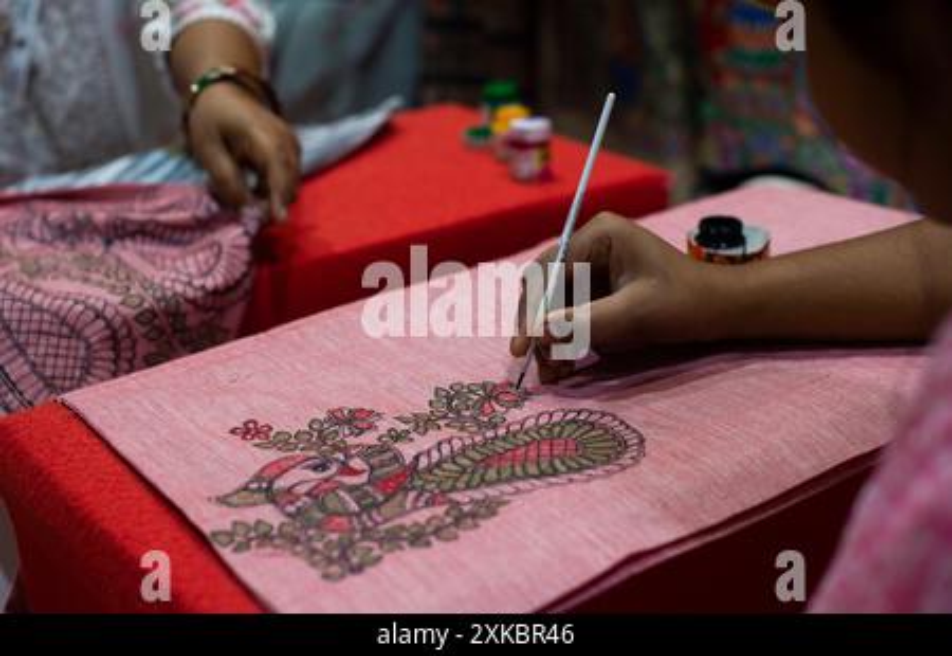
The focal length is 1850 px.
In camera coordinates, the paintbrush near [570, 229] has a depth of 1.027m.
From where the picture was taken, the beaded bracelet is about 1.351m away.
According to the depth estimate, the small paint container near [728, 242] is 1.074m from the camera.
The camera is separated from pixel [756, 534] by 0.907m.
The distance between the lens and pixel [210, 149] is 1.300m.
